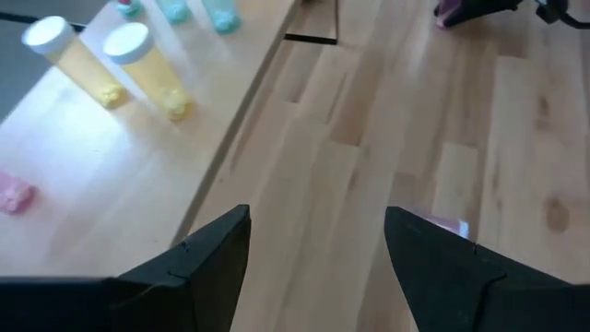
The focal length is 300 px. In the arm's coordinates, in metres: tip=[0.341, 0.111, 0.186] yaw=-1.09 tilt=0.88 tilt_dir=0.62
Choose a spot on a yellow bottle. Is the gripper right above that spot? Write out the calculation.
Yellow bottle: pixel (50, 37)
Going straight down, the gripper lands at: (345, 291)
Error right in the image ≈ -0.160 m
Error up in the image ≈ 0.121 m
Image right, in the arm's axes = (cos(yaw), sin(yaw)) = (cos(-1.09), sin(-1.09)) = (0.462, -0.887)
Image up, in the arm's axes = (-sin(yaw), cos(yaw)) = (0.887, 0.462)
Move = error right × image right + error up × image up = -0.160 × (0.462, -0.887) + 0.121 × (0.887, 0.462) = (0.033, 0.198) m
Target = tip + move = (0.341, 0.111) + (0.033, 0.198) = (0.374, 0.309) m
Length of the move = √(0.033² + 0.198²) = 0.201 m
Lined up (within 0.02 m)? 0.201 ≥ 0.02, so no
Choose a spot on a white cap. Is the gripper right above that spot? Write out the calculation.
White cap: pixel (130, 40)
Going straight down, the gripper lands at: (345, 291)
Error right in the image ≈ -0.101 m
Error up in the image ≈ 0.105 m
Image right, in the arm's axes = (cos(yaw), sin(yaw)) = (cos(-1.09), sin(-1.09)) = (0.462, -0.887)
Image up, in the arm's axes = (-sin(yaw), cos(yaw)) = (0.887, 0.462)
Move = error right × image right + error up × image up = -0.101 × (0.462, -0.887) + 0.105 × (0.887, 0.462) = (0.046, 0.138) m
Target = tip + move = (0.341, 0.111) + (0.046, 0.138) = (0.387, 0.249) m
Length of the move = √(0.046² + 0.138²) = 0.145 m
Lined up (within 0.02 m)? 0.145 ≥ 0.02, so no
